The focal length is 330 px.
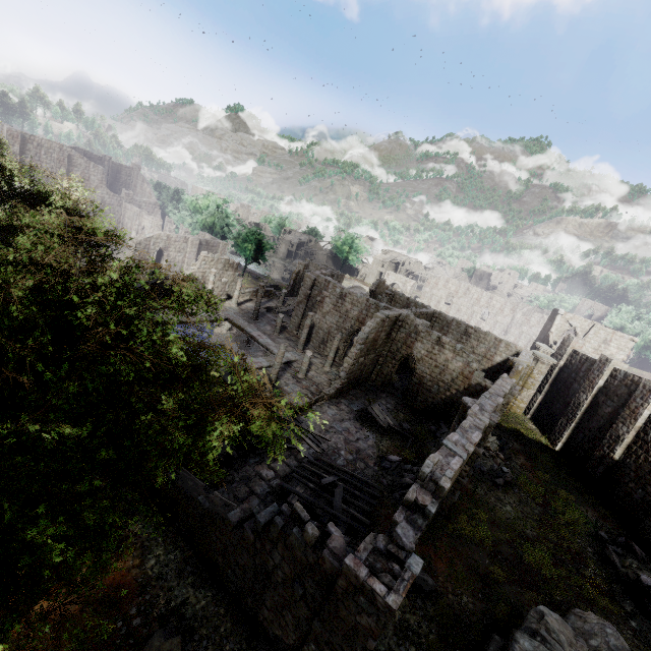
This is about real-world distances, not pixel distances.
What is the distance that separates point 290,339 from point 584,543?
2550cm

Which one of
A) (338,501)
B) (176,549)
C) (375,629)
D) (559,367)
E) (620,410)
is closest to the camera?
(375,629)

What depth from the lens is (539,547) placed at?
16422 mm

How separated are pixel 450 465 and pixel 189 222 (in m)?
62.0

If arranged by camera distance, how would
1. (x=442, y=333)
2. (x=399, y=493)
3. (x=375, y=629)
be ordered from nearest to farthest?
(x=375, y=629), (x=399, y=493), (x=442, y=333)

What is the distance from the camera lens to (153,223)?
49500 millimetres

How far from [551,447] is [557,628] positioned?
19638mm

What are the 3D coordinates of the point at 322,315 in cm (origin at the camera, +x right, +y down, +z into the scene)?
(-25, -96, 3244)

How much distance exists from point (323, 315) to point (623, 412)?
23.9 metres

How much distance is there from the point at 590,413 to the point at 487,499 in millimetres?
13189

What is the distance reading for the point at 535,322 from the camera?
2450 inches

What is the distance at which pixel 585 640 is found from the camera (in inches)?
431

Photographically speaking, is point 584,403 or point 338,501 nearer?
point 338,501

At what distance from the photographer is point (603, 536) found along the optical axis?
58.6ft

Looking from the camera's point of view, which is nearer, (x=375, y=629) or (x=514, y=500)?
(x=375, y=629)

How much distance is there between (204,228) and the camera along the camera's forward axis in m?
56.4

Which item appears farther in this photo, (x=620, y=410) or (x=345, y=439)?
(x=620, y=410)

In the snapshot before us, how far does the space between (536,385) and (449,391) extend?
11642 millimetres

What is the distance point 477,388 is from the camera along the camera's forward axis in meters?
24.2

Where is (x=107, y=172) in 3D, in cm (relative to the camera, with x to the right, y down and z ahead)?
(-3892, -2731, 5806)

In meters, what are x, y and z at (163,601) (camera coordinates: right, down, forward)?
(-5.18, 8.81, 10.38)

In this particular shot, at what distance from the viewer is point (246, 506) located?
11227mm

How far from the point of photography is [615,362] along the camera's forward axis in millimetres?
24438
